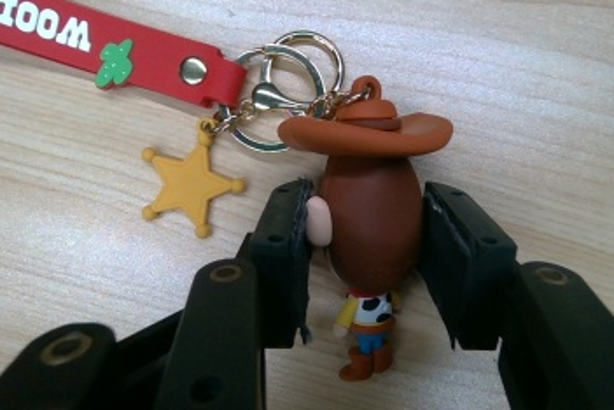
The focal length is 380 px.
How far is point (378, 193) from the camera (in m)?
0.080
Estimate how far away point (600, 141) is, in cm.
11.2
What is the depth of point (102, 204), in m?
0.112
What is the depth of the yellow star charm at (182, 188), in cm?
11.3
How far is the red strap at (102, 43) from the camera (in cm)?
10.8
